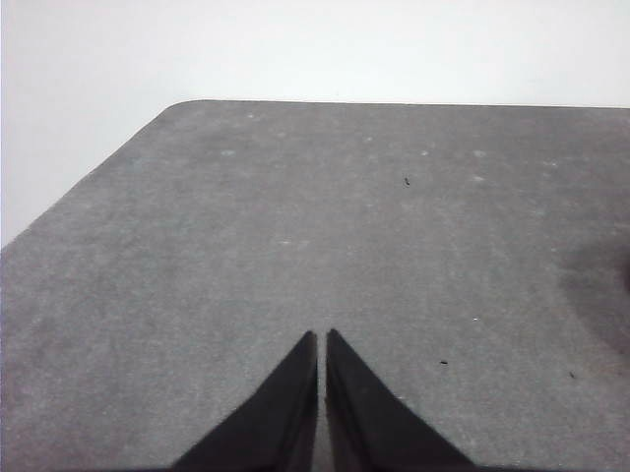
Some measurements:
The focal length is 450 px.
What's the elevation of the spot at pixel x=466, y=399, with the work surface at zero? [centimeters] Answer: Approx. 0.0 cm
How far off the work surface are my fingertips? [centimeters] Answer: Approx. 11.6 cm
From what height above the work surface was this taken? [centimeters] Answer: Approx. 20.9 cm
